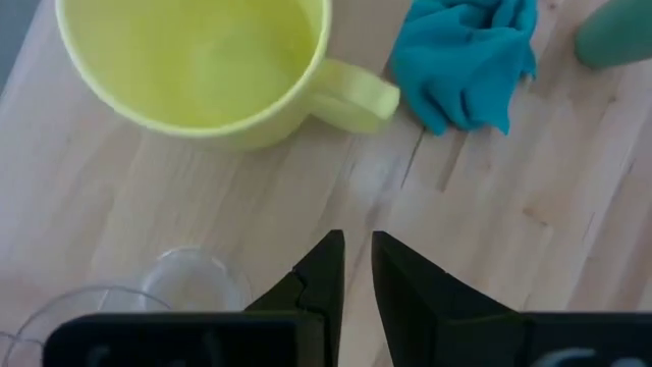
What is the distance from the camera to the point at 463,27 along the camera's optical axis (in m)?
0.306

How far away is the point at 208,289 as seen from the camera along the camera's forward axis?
0.195 meters

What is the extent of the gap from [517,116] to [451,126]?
7.3 centimetres

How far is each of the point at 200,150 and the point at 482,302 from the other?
174 millimetres

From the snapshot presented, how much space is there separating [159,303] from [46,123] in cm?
12.3

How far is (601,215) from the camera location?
35.9cm

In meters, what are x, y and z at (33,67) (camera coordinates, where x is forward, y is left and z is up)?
(0.188, 0.170, 0.068)

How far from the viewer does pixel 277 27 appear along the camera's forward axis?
0.190m

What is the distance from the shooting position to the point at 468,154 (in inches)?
13.79

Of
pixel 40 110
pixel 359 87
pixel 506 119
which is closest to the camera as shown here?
pixel 359 87

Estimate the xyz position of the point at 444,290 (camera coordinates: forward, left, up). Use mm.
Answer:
(66, -23, -21)

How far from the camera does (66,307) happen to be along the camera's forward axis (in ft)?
0.633

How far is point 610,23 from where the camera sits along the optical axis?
30.6cm

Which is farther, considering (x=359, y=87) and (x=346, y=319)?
(x=346, y=319)

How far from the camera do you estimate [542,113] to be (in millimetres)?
353

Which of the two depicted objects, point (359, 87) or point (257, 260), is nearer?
point (359, 87)

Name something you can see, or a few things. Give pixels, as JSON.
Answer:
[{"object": "clear glass cup", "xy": [150, 305]}]
